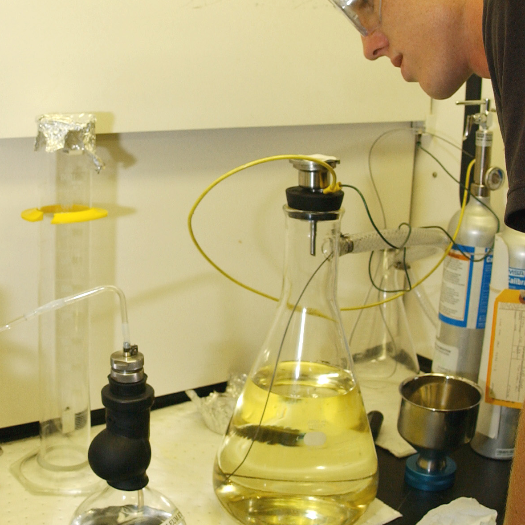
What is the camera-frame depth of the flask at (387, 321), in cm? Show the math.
Opposite edges: (372, 252), (389, 385)
Physical span across the view ≈ 22.5 cm
Span in pixels = √((389 - 372)² + (385 - 252)²) = 134 px
Focal length ≈ 890 px
Depth = focal length · physical span / span in pixels = 890 · 22.5 / 134 = 149.4 cm
